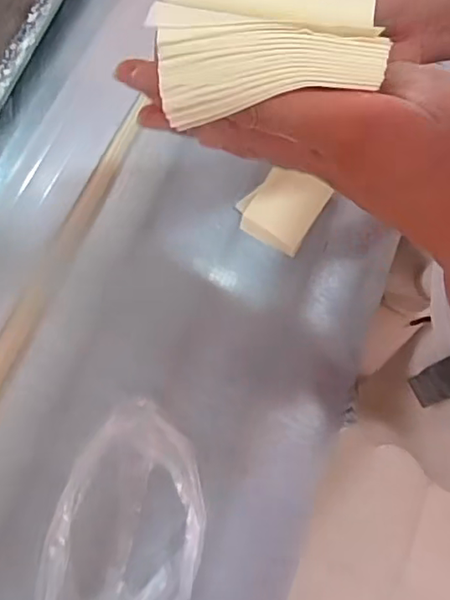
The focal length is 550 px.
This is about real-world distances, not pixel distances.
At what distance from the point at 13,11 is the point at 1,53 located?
0.203ft

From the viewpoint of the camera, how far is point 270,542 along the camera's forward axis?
0.629m

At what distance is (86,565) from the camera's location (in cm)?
63.2

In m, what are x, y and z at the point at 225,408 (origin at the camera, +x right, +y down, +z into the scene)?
(0.003, 0.111, 0.646)

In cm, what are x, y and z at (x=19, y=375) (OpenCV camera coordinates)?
(-23.4, 7.7, 67.3)

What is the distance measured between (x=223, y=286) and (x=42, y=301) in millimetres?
215

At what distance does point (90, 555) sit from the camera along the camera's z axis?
63.4 cm

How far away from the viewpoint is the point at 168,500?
0.643 m

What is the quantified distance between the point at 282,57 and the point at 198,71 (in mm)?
33

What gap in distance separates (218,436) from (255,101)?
19.05 inches

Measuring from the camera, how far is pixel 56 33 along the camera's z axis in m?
0.720

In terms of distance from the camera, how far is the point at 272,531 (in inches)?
24.77

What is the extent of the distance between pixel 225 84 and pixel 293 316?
482 mm

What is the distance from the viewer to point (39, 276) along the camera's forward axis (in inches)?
26.82

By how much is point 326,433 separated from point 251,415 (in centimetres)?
8.4

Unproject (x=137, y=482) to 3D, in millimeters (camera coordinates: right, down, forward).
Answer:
(-91, 184, 644)

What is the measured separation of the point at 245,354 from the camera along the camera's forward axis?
661 millimetres

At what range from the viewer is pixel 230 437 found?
2.089ft
